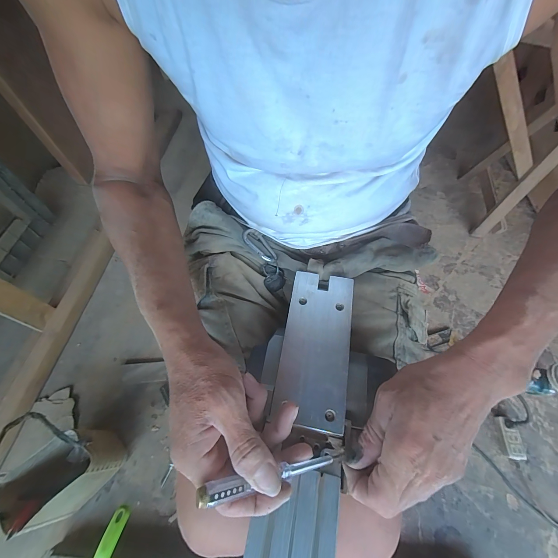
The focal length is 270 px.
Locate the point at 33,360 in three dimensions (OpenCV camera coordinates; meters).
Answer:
(-0.681, 0.225, 0.747)

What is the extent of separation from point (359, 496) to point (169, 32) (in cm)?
39.8

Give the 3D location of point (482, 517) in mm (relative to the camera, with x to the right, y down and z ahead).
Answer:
(507, 594, 669)

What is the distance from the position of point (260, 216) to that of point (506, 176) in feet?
5.136

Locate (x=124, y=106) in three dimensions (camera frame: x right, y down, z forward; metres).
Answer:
(-0.149, -0.167, 0.261)

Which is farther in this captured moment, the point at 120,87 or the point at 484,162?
the point at 484,162

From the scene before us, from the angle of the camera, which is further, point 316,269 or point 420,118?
point 316,269

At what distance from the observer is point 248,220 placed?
0.388 m

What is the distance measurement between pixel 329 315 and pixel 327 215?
12.5cm

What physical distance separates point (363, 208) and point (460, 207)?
1.141m

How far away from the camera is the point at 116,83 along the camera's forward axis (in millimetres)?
245

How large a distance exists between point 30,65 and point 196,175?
0.645 metres

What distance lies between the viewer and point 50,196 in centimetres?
111.1

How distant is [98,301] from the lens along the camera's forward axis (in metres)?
0.902

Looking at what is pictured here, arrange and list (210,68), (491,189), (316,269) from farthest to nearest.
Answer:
1. (491,189)
2. (316,269)
3. (210,68)

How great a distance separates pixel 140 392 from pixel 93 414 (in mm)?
128

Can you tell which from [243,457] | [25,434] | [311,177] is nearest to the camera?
[243,457]

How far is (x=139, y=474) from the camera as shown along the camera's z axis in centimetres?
67.0

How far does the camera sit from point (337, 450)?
268mm

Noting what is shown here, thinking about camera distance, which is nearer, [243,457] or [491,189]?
[243,457]

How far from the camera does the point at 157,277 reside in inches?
11.31

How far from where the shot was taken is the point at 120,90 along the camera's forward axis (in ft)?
0.820

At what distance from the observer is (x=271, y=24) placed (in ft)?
0.609
